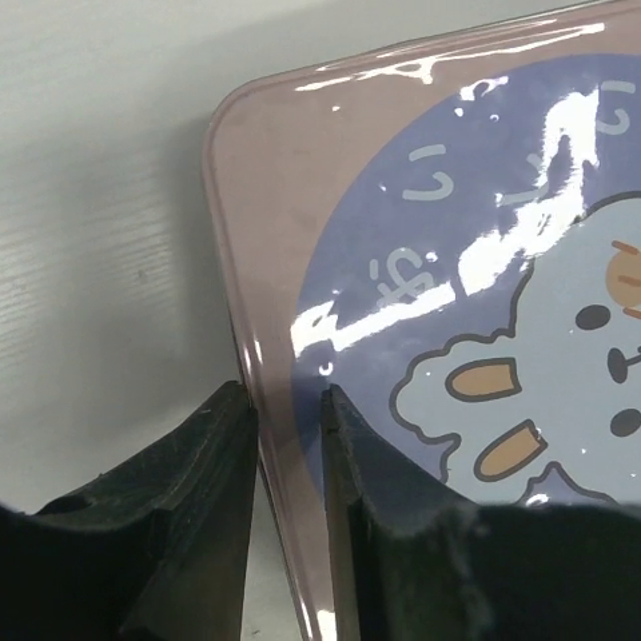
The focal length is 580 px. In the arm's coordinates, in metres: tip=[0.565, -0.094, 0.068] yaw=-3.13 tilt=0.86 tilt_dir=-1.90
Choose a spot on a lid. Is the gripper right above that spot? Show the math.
Lid: at (541, 203)
Going straight down, the gripper lands at: (284, 393)
Error right in the picture ≈ 0.065 m
Error up in the picture ≈ 0.049 m
Picture right, in the arm's axes = (cos(yaw), sin(yaw)) = (cos(-3.13), sin(-3.13)) = (-1.000, -0.012)
Picture up, in the arm's axes = (-sin(yaw), cos(yaw)) = (0.012, -1.000)
Move = error right · picture right + error up · picture up = 0.065 · (-1.000, -0.012) + 0.049 · (0.012, -1.000) = (-0.064, -0.050) m
Target = tip + move = (0.565, -0.094) + (-0.064, -0.050) = (0.501, -0.144) m
Distance to move = √((-0.064)² + (-0.050)²) = 0.081 m
Lined up (within 0.02 m)? 0.081 ≥ 0.02, so no
